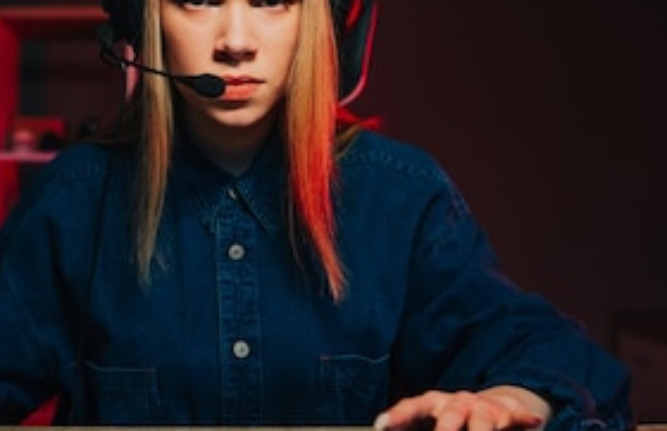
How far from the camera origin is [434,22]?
4.70 m

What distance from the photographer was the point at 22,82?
14.5 feet

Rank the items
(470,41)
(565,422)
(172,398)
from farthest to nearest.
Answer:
(470,41) > (172,398) > (565,422)

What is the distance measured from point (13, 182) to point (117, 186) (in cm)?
196

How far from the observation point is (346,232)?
3.93 ft

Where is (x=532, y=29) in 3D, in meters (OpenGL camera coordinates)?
(0.87, 0.82, -4.76)

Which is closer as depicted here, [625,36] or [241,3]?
[241,3]

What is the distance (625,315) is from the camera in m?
4.69

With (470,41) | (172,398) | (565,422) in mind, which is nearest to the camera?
(565,422)

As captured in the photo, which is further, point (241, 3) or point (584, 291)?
point (584, 291)

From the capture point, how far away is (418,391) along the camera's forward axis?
4.13 ft

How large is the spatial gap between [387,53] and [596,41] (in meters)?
0.92

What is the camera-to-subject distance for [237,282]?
3.84ft

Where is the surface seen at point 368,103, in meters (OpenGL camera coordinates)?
(0.15, 0.50, -4.71)

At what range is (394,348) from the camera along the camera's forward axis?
48.7 inches

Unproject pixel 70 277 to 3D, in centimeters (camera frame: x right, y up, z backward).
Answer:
(-30, -7, -119)

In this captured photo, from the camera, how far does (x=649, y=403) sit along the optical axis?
13.6ft

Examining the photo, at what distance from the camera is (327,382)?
1.18 m

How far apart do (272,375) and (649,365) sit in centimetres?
334

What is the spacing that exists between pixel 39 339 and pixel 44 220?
14cm

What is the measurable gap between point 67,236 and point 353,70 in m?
0.39

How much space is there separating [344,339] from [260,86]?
0.30 meters

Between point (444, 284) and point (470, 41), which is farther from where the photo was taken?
point (470, 41)
